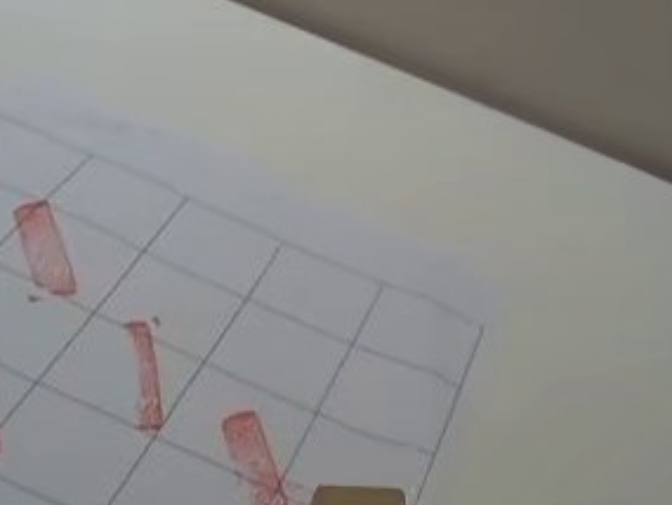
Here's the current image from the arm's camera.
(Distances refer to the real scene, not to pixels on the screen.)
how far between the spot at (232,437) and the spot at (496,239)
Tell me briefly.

approx 12.7 cm

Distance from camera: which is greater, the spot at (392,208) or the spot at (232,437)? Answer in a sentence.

My answer is the spot at (392,208).

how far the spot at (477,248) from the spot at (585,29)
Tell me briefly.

roughly 10.7 cm

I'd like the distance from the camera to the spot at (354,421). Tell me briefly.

Depth: 27.2 cm.

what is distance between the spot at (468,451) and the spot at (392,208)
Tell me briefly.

Just about 9.8 cm.

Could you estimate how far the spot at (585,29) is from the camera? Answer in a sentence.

I'd estimate 37.3 cm.

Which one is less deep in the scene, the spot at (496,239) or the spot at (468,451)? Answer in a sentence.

The spot at (468,451) is closer.

